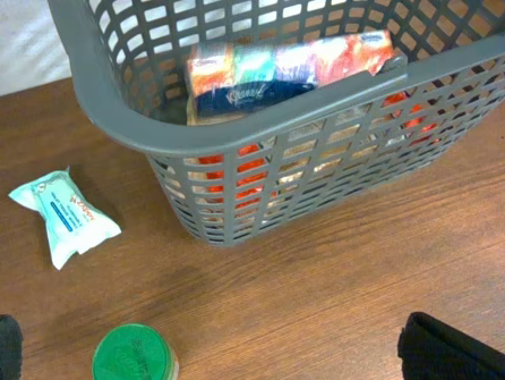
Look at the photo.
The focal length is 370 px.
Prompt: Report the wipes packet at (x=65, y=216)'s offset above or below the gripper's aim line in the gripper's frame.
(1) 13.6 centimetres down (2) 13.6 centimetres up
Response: 1

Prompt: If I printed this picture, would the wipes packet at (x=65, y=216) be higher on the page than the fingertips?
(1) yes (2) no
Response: 1

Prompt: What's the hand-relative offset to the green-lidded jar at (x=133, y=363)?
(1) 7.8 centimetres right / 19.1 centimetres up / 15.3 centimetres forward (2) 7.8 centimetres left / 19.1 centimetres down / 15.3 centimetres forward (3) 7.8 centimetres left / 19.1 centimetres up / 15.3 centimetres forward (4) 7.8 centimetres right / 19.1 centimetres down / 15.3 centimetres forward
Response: 2

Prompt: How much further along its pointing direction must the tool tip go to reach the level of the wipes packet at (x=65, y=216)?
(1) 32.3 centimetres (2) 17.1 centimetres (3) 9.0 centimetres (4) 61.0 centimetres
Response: 1

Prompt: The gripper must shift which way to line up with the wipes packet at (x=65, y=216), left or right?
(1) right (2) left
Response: 2

